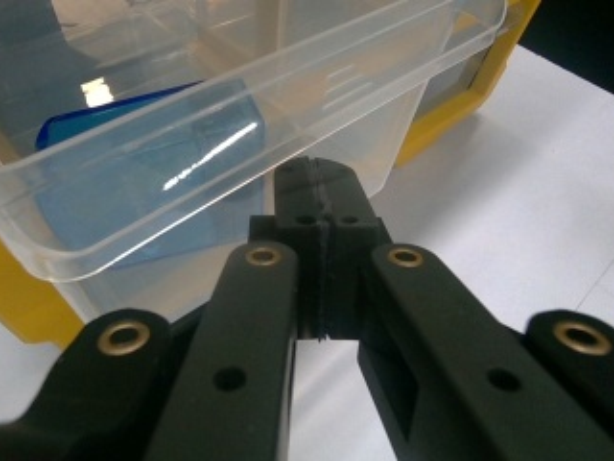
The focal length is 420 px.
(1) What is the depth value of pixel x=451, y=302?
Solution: It's roughly 0.071 m from the lens.
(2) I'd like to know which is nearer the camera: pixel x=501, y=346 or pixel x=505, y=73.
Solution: Pixel x=501, y=346 is closest.
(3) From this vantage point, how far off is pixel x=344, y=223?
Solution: Around 0.095 m.
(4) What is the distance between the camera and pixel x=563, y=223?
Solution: It's roughly 0.335 m from the lens.
